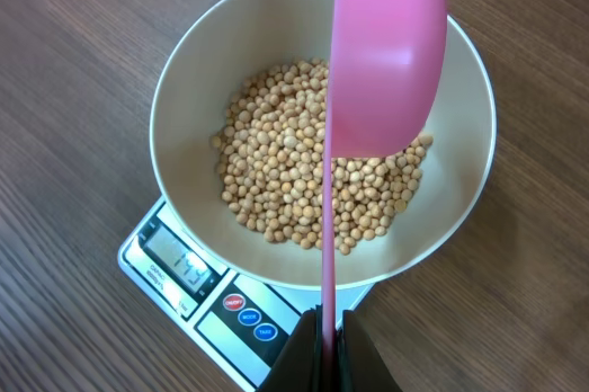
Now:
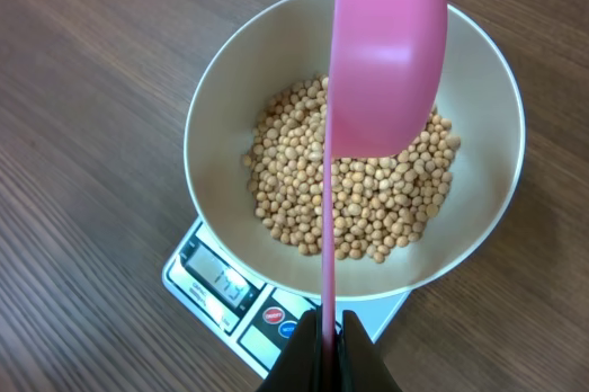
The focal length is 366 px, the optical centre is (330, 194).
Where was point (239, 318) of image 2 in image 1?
[198, 303]
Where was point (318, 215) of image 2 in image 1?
[287, 203]
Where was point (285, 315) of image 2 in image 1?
[246, 303]
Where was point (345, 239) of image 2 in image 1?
[312, 228]
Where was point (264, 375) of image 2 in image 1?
[221, 364]
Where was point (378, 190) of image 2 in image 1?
[349, 182]
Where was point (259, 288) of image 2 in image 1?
[221, 274]
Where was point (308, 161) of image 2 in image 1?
[279, 147]
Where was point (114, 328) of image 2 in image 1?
[61, 308]
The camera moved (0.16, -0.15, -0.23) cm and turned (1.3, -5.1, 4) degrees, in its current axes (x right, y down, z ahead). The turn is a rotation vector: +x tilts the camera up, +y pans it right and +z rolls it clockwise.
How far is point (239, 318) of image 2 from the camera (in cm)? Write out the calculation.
Match in image 1: (198, 303)
Lens distortion: small
With the camera's turn undone = (198, 303) rotated by (-1.3, 5.1, -4) degrees = (241, 317)
Shift in x = 241 - 239 = 2 px, too small to triangulate
Depth by eye ≈ 25.0 cm
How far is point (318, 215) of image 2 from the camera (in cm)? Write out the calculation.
Match in image 1: (287, 203)
Lens distortion: small
With the camera's turn undone = (287, 203) rotated by (-1.3, 5.1, -4) degrees = (321, 213)
Shift in x = 321 - 318 = 3 px, too small to triangulate
Depth by eye ≈ 22.4 cm
